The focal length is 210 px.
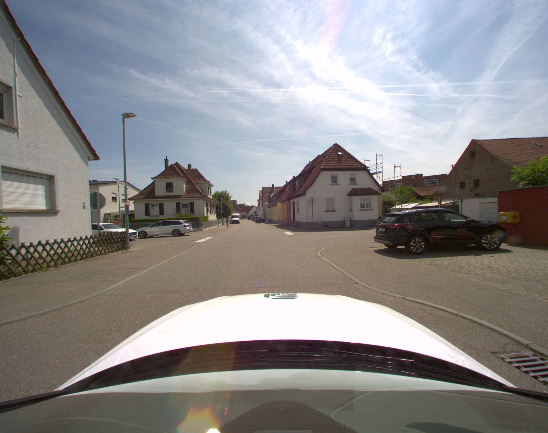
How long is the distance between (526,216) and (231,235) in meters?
16.4

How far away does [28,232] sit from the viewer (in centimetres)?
714

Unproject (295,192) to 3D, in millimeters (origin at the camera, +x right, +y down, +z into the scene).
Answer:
(2191, -2796, 26035)

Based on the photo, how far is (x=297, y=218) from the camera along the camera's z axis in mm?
24878

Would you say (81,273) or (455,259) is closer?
(81,273)

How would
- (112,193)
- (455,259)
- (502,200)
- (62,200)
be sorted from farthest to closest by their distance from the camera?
(112,193) > (502,200) > (62,200) > (455,259)

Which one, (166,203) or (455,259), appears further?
(166,203)

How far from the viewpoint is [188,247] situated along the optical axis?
10387 mm

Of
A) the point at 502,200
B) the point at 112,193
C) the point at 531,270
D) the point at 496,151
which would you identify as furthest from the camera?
the point at 112,193

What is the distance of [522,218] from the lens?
8571 mm

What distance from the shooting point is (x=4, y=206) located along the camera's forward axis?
21.2 ft

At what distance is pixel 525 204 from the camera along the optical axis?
843 centimetres

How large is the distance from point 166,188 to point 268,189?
42536mm

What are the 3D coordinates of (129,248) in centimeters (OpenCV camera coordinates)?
(-687, 151, 948)

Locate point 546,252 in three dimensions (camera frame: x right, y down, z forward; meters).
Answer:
(8.82, 1.20, 6.74)

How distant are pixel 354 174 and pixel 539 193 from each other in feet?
48.9

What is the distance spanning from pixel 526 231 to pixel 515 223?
1.55 ft

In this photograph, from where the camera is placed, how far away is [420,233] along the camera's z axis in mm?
7658

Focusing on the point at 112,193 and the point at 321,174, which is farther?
the point at 112,193

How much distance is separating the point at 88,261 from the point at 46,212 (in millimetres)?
2766

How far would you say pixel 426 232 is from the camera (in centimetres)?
750

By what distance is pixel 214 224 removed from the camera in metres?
30.2

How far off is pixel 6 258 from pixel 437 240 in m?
12.7
